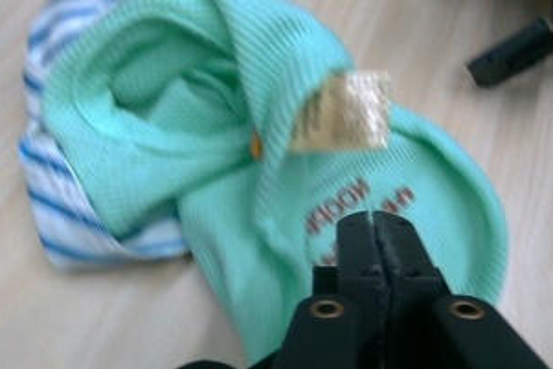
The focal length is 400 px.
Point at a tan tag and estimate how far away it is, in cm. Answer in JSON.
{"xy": [342, 123], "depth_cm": 12.1}
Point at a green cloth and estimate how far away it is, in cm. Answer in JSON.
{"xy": [188, 72], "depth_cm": 16.0}
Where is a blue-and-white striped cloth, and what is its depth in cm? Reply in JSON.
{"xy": [79, 245], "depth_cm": 13.9}
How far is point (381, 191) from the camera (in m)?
0.184
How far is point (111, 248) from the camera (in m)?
0.139
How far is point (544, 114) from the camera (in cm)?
22.3
